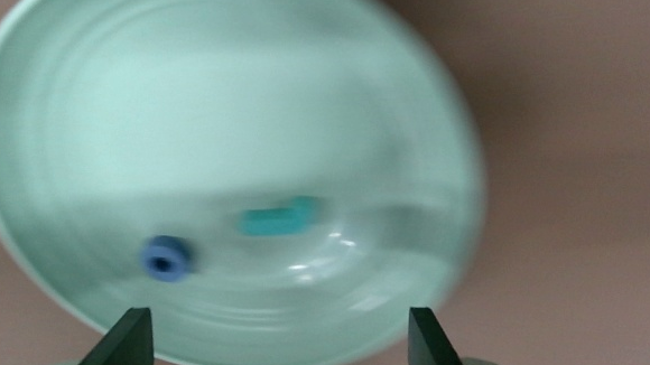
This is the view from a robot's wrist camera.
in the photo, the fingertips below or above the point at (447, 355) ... above
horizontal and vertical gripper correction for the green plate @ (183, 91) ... 4.0 cm to the left / 8.6 cm up
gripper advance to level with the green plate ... 1.7 cm
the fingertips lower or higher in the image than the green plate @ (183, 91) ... lower
